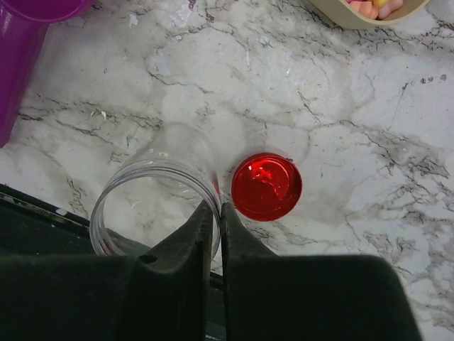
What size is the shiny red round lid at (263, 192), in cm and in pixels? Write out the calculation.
Real size ≈ 6.5 cm
Edge pixels: (252, 219), (280, 156)
Size in the image = √((280 - 252)² + (219 - 156)²) = 69 px
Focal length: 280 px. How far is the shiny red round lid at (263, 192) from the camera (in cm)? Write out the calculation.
Depth = focal length · real size / size in the image = 280 · 6.5 / 69 = 26.4 cm
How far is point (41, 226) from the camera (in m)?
0.260
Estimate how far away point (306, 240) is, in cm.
29.1
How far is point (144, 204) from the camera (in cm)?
26.1
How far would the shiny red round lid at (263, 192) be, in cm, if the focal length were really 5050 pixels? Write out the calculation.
Depth = focal length · real size / size in the image = 5050 · 6.5 / 69 = 475.7 cm
